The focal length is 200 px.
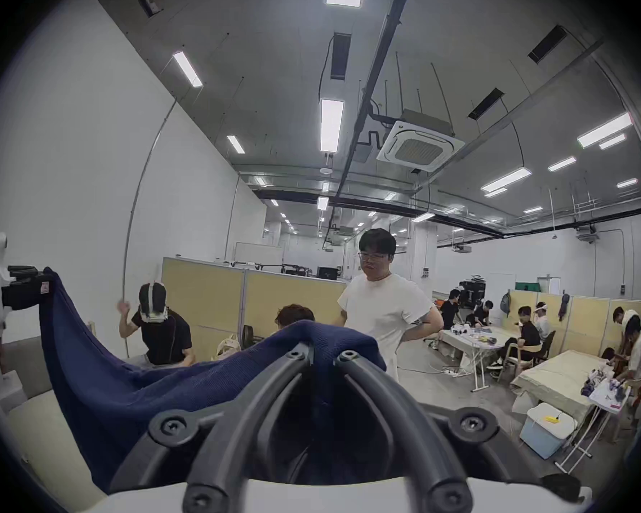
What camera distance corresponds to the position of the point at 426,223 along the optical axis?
7100mm

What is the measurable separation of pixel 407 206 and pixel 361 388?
758.9 centimetres

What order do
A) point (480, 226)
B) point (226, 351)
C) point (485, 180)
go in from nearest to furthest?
point (226, 351)
point (485, 180)
point (480, 226)

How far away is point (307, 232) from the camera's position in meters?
6.96

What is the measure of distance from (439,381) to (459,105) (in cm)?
539.1

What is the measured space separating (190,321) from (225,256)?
6.430ft

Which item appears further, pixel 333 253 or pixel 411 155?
pixel 333 253

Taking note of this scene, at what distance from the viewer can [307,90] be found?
3.60m

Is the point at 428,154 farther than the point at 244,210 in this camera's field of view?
No

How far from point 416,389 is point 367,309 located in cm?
218.6

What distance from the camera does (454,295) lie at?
408.8cm

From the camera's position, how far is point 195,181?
2.32 metres

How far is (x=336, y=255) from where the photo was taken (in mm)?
7058

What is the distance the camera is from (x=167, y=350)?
116.0 centimetres

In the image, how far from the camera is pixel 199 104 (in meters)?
3.83

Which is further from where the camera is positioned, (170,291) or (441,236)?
(441,236)

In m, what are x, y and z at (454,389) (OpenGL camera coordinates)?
(1.897, -1.891, -2.101)

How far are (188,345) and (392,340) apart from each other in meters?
1.45

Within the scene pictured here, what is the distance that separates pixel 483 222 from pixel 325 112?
828.7 centimetres

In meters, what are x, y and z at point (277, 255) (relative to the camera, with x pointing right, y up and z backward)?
(-0.853, 0.029, -4.057)

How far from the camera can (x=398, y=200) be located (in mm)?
6825

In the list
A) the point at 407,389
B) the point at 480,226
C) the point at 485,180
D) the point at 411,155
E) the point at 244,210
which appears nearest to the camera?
the point at 407,389

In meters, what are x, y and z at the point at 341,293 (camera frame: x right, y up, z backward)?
(0.194, -0.352, -1.915)
